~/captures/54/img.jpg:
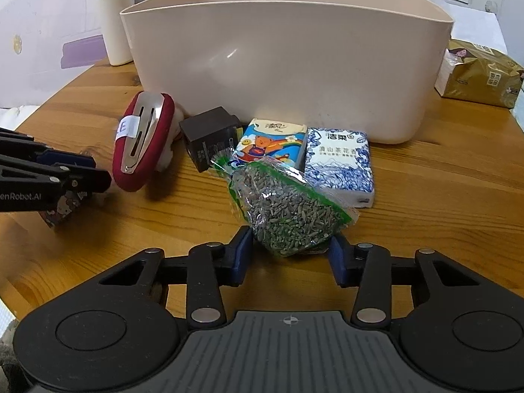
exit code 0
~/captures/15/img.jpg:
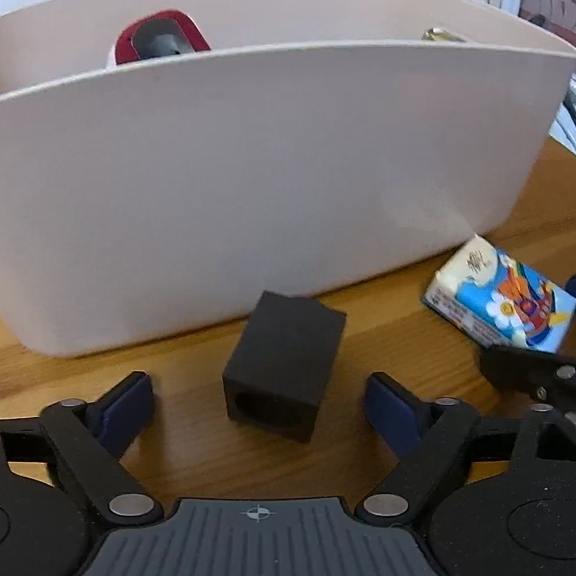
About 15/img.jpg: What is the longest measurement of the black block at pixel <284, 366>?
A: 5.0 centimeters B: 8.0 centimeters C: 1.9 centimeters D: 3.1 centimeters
A: 5.0 centimeters

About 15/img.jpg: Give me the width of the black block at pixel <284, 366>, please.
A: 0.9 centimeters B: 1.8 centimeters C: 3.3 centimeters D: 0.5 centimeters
C: 3.3 centimeters

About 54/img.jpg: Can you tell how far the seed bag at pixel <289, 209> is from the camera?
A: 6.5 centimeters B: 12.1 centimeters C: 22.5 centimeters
B: 12.1 centimeters

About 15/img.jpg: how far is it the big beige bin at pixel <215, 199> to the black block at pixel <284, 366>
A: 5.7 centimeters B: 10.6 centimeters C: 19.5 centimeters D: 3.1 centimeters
A: 5.7 centimeters

